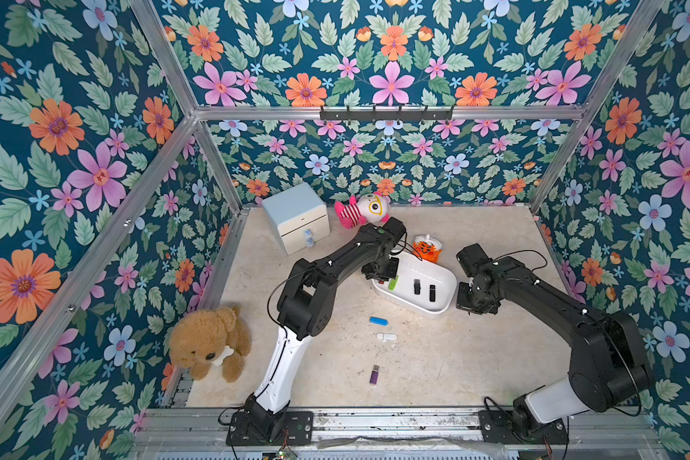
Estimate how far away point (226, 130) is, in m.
1.012
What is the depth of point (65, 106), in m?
0.583
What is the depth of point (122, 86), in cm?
71.4
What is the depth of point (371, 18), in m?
0.772
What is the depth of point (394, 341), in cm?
89.1
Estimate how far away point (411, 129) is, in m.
1.018
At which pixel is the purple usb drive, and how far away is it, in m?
(373, 378), 0.828 m
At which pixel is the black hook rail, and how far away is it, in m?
(374, 115), 0.941 m
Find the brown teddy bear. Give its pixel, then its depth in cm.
(199, 340), 69.9 cm
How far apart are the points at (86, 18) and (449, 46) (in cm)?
80.6
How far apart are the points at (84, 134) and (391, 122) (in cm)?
76.1
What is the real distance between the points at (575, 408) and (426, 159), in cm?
82.3
